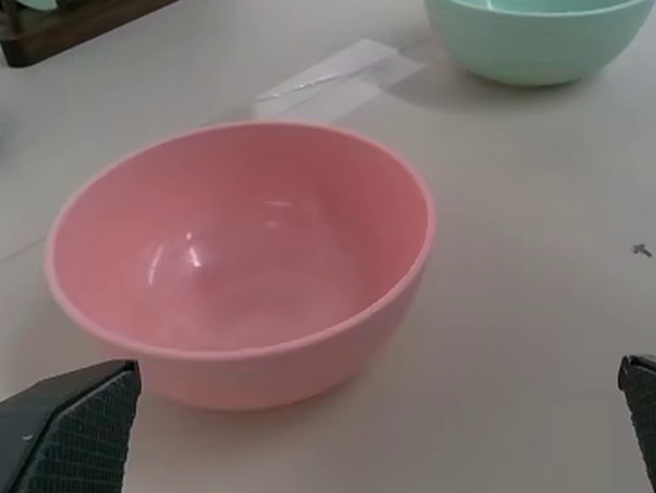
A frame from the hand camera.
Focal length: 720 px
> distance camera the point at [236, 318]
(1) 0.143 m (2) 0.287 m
(2)
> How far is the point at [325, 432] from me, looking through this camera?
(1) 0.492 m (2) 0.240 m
(2)
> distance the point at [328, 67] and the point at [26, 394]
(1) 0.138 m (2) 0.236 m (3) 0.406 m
(3)
